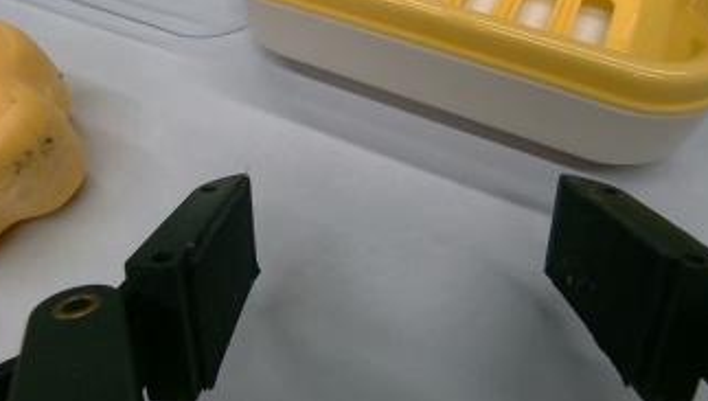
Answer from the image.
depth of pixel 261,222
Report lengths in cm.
12.3
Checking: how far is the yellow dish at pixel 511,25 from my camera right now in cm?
10.3
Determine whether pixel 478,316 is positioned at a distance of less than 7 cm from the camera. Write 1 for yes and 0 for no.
0
